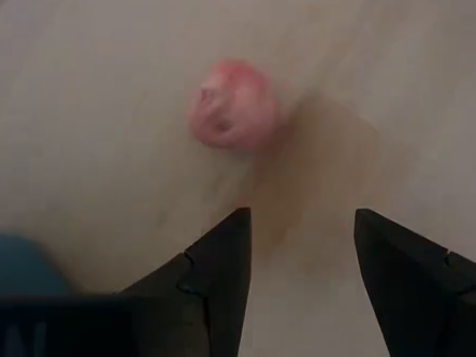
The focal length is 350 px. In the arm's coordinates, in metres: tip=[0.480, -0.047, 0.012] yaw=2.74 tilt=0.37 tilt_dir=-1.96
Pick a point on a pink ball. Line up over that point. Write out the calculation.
Pink ball: pixel (232, 105)
Where the gripper would land: (301, 222)
Offset right in the picture ≈ -0.022 m
Offset up in the picture ≈ 0.037 m
Picture right, in the arm's axes = (cos(yaw), sin(yaw)) = (cos(2.74), sin(2.74)) = (-0.920, 0.391)
Picture up, in the arm's axes = (-sin(yaw), cos(yaw)) = (-0.391, -0.920)
Move = offset right * picture right + offset up * picture up = -0.022 * (-0.920, 0.391) + 0.037 * (-0.391, -0.920) = (0.006, -0.043) m
New position = tip + move = (0.480, -0.047) + (0.006, -0.043) = (0.486, -0.090) m
Length of the move = sqrt(0.006^2 + (-0.043)^2) = 0.043 m
Lined up already (within 0.02 m)? 0.043 >= 0.02, so no
